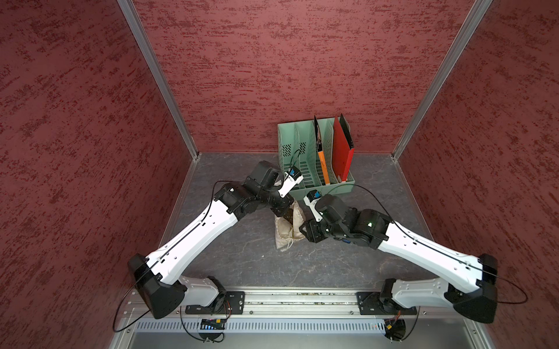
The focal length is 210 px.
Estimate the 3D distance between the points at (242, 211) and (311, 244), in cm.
51.1
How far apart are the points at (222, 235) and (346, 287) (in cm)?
54.3
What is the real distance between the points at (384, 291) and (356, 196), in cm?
46.2
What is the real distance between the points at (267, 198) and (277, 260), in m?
0.401
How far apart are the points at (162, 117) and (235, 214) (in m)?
0.747
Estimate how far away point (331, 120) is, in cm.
101.0
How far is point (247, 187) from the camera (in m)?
0.535
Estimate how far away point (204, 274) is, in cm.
81.7
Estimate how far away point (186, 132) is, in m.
1.121
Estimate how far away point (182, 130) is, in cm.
110.4
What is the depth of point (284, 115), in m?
1.066
